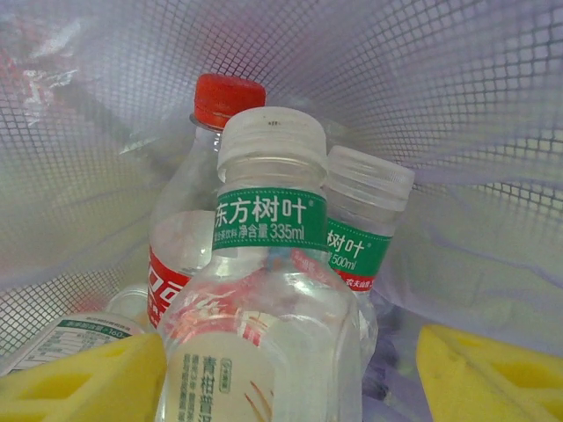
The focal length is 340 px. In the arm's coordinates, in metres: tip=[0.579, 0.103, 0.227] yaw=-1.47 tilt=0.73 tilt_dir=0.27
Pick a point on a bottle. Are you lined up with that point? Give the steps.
Bottle: at (266, 331)
Going straight down, the gripper lands at: (290, 345)
Offset right in the image ~ -0.004 m
Offset up in the image ~ 0.004 m
Image right, in the arm's axes = (cos(yaw), sin(yaw)) = (cos(-1.47), sin(-1.47)) = (0.101, -0.995)
Image up, in the arm's axes = (-sin(yaw), cos(yaw)) = (0.995, 0.101)
Move = offset right * image right + offset up * image up = -0.004 * (0.101, -0.995) + 0.004 * (0.995, 0.101) = (0.004, 0.004) m
Goal = tip + move = (0.579, 0.103) + (0.004, 0.004) = (0.583, 0.107) m
Length of the move = sqrt(0.004**2 + 0.004**2) = 0.006 m
Lined up (within 0.02 m)? 0.006 < 0.02, so yes
